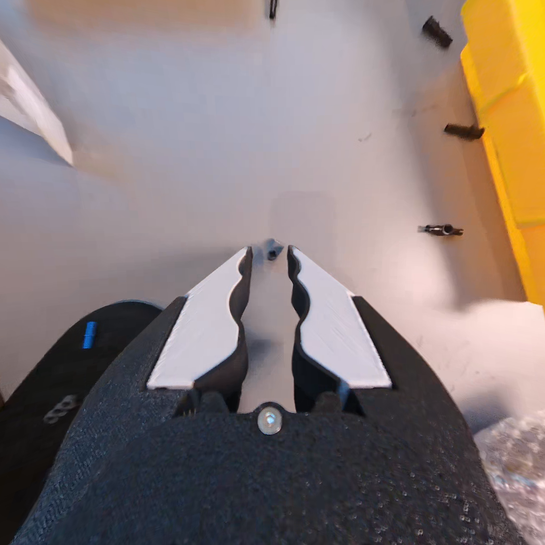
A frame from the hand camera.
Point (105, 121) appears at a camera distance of 16.9 centimetres.
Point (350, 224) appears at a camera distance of 16.7 centimetres.
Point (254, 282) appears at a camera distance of 16.6 centimetres.
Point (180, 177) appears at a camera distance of 16.8 centimetres.
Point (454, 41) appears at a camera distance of 16.9 centimetres.
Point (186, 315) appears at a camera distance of 8.5 centimetres.
